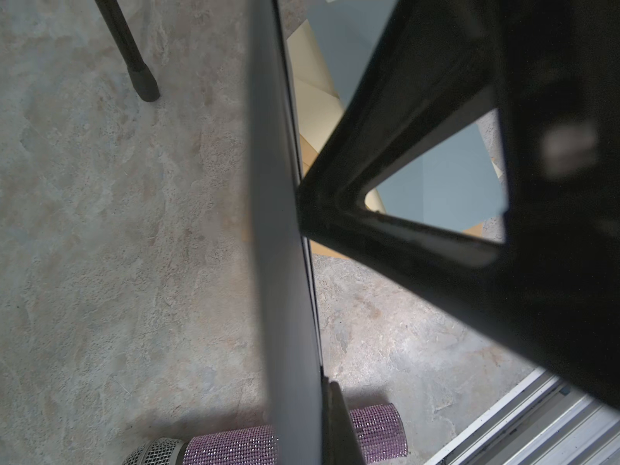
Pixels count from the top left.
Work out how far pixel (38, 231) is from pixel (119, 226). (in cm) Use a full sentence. As the crow flies, pixel (38, 231) to pixel (119, 226) is 7.0 centimeters.
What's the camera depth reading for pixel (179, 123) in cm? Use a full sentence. In camera coordinates, pixel (179, 123) has a depth of 24.0 centimeters.
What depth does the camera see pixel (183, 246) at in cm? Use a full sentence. Pixel (183, 246) lies at roughly 23.8 centimeters from the camera.
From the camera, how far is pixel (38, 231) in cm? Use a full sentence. Along the camera's viewing axis, pixel (38, 231) is 24.0 centimeters out.
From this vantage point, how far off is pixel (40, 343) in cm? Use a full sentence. Pixel (40, 343) is at a depth of 23.8 centimeters.
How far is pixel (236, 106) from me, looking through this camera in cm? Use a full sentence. From the lens, pixel (236, 106) is about 23.9 centimeters away.
